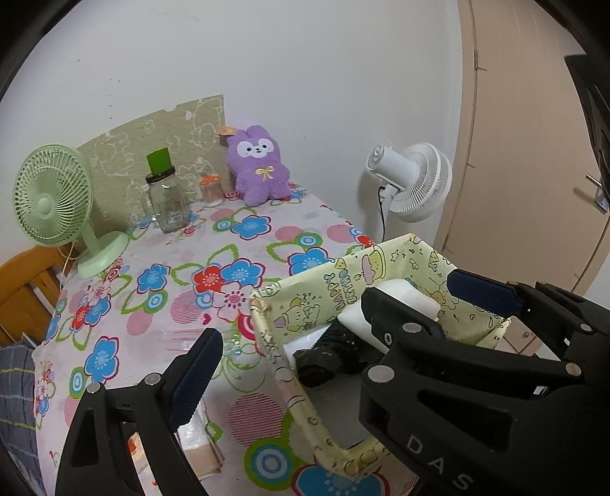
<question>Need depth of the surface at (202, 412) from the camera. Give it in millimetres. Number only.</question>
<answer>195</answer>
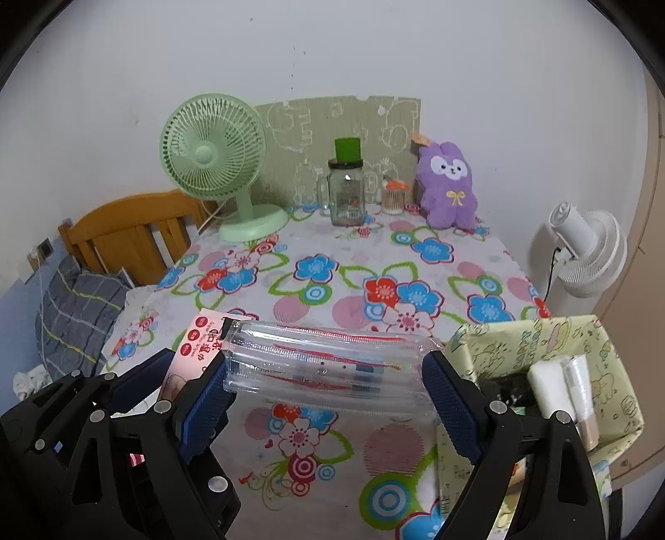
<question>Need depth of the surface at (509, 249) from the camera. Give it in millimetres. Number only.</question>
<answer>681</answer>
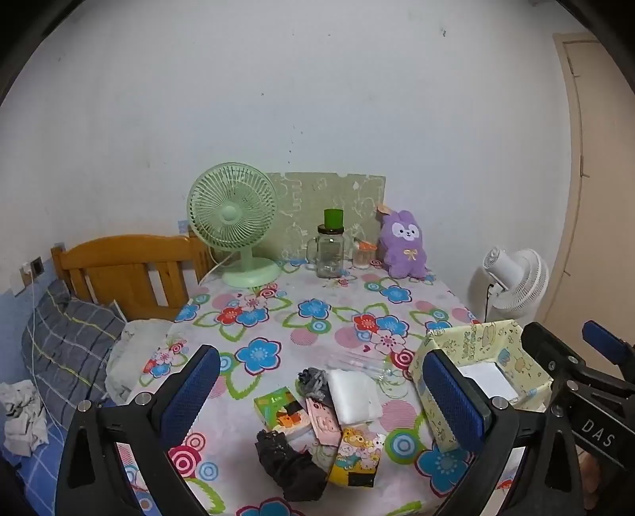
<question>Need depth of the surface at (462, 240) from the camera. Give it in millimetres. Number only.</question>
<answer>813</answer>
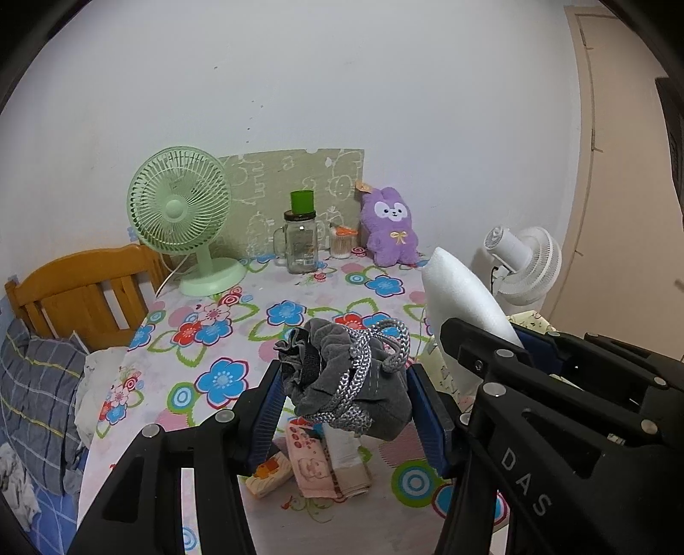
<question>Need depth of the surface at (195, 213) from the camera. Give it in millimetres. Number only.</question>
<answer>399</answer>
